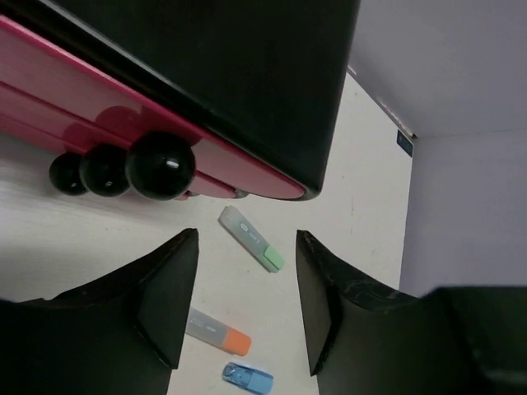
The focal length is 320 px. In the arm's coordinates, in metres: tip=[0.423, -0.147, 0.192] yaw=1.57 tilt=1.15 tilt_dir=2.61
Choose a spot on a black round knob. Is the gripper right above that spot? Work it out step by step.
Black round knob: at (160, 162)
Where the gripper would land: (92, 224)
Error right in the picture ≈ -0.036 m (measured in the arm's xy plane; from this camera angle, the point appears right of the landing spot)
Error up in the picture ≈ 0.032 m
Picture right, in the arm's axes = (cos(yaw), sin(yaw)) = (cos(1.57), sin(1.57)) = (0.001, 1.000)
Picture up, in the arm's axes = (-sin(yaw), cos(yaw)) = (-1.000, 0.001)
Move = error right × picture right + error up × picture up = -0.036 × (0.001, 1.000) + 0.032 × (-1.000, 0.001) = (-0.032, -0.036) m
New position = tip + move = (0.423, -0.147) + (-0.032, -0.036) = (0.391, -0.183) m
Length of the move = √((-0.032)² + (-0.036)²) = 0.048 m
Lined up (within 0.02 m)? 0.048 ≥ 0.02, so no
